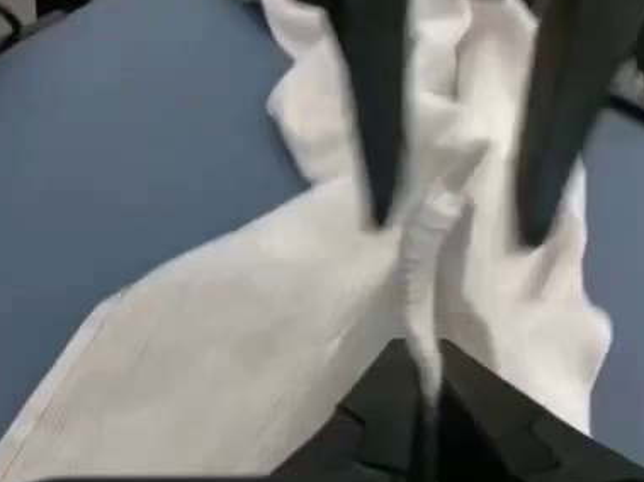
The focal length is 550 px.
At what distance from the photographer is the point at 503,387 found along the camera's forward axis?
3.15 inches

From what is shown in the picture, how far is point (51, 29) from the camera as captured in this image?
331 millimetres

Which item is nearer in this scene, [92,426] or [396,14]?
[396,14]

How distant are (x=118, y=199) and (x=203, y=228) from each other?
39mm

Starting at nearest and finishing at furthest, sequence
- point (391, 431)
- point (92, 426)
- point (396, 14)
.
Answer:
point (391, 431)
point (396, 14)
point (92, 426)

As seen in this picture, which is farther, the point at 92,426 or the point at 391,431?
the point at 92,426

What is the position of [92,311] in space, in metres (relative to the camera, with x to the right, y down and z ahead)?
(-0.087, 0.027, 0.218)

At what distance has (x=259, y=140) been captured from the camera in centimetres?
32.3

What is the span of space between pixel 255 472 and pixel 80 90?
0.220m

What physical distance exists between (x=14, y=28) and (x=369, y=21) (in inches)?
11.36

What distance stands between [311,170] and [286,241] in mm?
72

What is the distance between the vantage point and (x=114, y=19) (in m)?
0.359

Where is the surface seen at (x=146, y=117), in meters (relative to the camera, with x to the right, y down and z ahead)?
(-0.092, -0.065, 0.306)

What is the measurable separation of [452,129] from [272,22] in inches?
6.95

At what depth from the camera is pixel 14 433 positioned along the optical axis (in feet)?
0.595

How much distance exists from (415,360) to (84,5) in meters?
0.352

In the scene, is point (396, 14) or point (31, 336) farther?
point (31, 336)

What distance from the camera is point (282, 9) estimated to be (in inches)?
15.65

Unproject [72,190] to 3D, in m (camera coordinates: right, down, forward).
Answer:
(-0.110, -0.022, 0.257)

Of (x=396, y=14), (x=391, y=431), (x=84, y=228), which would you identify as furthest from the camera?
(x=84, y=228)

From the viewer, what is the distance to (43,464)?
17.8 centimetres

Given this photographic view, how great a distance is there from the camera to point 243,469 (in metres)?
0.192

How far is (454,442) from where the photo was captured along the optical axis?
0.078 meters
